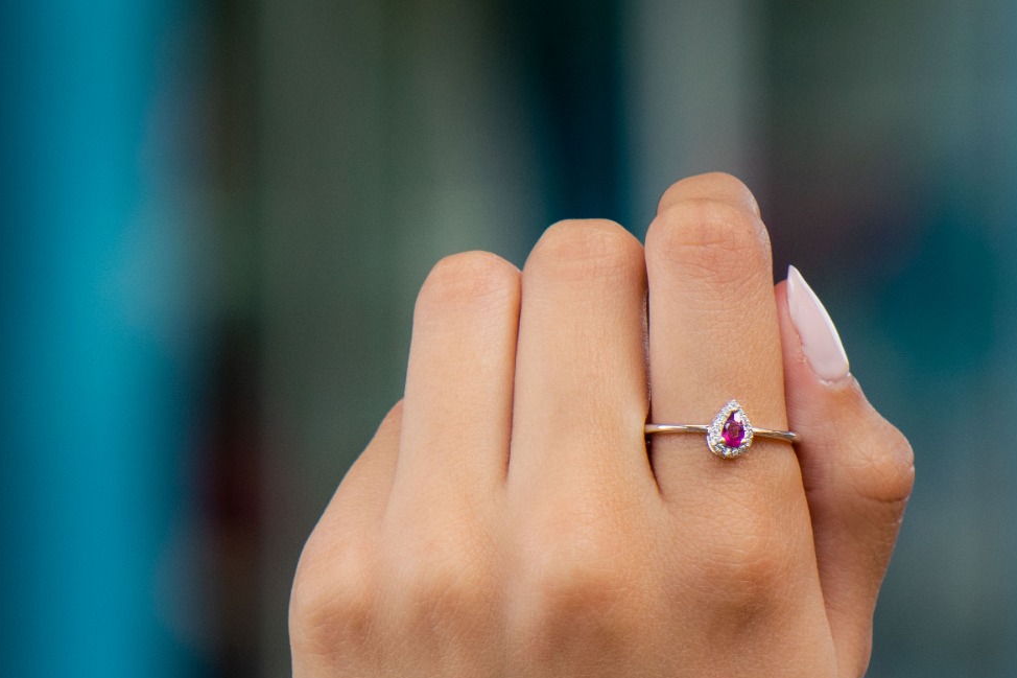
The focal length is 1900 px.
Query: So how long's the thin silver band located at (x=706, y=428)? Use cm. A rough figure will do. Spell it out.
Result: Two centimetres
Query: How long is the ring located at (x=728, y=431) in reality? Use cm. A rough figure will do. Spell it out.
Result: Two centimetres
